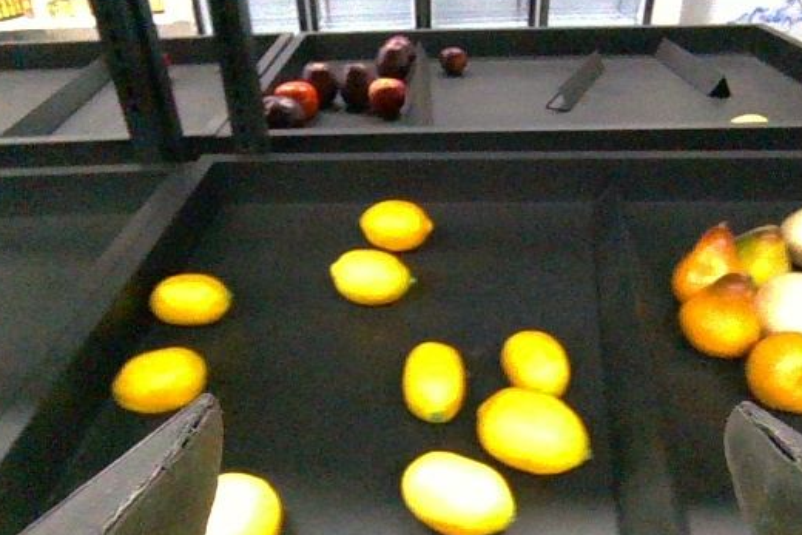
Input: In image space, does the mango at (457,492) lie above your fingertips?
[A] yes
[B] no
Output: B
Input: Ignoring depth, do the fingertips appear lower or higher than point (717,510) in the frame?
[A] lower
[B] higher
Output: B
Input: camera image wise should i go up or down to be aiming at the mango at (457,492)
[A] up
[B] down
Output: B
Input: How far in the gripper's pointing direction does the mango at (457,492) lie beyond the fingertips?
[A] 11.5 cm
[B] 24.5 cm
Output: B
